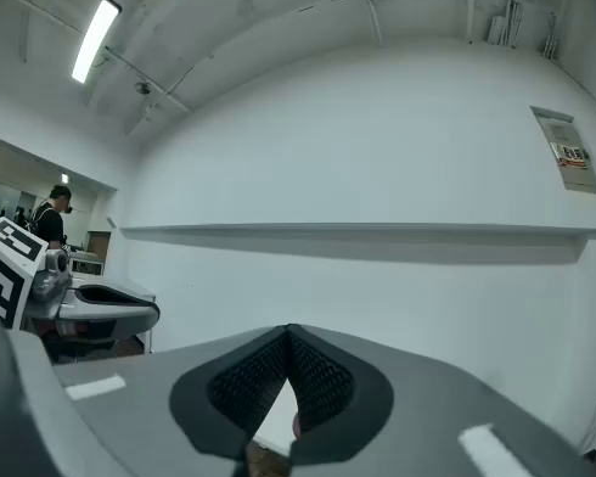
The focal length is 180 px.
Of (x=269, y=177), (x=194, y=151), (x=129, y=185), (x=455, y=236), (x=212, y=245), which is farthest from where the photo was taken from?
(x=129, y=185)

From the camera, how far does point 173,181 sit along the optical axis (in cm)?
162.3

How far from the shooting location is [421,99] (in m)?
0.74

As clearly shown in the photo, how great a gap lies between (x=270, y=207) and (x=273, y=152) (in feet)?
1.25

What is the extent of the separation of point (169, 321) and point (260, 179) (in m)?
1.57

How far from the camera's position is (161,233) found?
5.858ft

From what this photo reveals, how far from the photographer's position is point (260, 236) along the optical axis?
1.16 m

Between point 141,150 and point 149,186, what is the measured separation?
140.6 cm

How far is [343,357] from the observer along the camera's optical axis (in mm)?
75

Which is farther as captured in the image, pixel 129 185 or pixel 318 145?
pixel 129 185

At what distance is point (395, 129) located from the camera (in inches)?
30.57

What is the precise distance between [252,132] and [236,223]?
2.360ft

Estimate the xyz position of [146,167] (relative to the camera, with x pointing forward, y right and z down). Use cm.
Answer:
(224.3, -234.0, -110.5)

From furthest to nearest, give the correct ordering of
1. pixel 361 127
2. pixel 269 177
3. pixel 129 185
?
pixel 129 185 > pixel 269 177 > pixel 361 127

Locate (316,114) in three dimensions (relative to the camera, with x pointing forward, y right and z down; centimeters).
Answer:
(100.5, 12.0, -76.1)

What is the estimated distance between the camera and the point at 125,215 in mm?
2302

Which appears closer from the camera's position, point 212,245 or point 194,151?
point 212,245

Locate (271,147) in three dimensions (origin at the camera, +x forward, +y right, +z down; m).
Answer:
(1.101, -0.166, -0.583)

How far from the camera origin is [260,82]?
1.39 meters

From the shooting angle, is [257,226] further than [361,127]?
Yes

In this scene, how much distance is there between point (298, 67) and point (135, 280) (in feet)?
10.07

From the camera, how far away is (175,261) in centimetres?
154.5

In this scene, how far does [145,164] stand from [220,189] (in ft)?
7.62
